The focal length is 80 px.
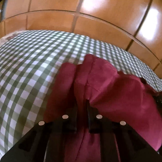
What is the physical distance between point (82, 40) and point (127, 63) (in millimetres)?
249

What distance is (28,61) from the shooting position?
0.558 ft

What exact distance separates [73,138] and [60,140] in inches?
1.85

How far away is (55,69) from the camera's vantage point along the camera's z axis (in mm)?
179

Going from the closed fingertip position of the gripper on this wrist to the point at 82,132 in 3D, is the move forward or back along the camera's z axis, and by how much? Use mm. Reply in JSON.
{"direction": "back", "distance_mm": 44}

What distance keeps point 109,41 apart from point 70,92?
18.11 inches

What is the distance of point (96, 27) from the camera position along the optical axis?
379 millimetres

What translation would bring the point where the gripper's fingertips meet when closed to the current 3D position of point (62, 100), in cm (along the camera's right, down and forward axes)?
(-3.1, -0.9, -1.2)

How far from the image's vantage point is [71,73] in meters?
0.146

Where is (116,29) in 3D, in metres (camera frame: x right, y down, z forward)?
(0.220, -0.320, 0.360)

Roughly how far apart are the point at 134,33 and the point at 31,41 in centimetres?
58.4

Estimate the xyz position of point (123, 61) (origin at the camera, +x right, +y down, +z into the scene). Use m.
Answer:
(0.200, -0.093, 0.320)

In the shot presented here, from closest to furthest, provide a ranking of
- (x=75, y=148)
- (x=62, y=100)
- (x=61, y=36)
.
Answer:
(x=75, y=148), (x=62, y=100), (x=61, y=36)

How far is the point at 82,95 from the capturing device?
0.116m

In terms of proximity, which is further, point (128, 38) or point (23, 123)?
point (128, 38)

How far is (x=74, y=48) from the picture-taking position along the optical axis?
0.876ft

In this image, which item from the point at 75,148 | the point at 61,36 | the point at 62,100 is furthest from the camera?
the point at 61,36

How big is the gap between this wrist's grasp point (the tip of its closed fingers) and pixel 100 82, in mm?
50

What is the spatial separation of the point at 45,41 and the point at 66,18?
0.246 metres

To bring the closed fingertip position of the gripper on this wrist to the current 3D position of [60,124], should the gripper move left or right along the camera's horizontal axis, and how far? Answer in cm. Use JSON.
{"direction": "left", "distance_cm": 2.1}

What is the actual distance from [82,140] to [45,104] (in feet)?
0.279

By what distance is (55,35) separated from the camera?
12.49 inches

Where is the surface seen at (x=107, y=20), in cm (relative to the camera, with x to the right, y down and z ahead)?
(15.6, -35.9, 33.1)

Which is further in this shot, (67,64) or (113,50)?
(113,50)

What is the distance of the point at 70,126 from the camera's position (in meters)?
0.066

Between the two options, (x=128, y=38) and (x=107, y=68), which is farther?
(x=128, y=38)

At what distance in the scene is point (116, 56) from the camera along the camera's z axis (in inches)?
13.26
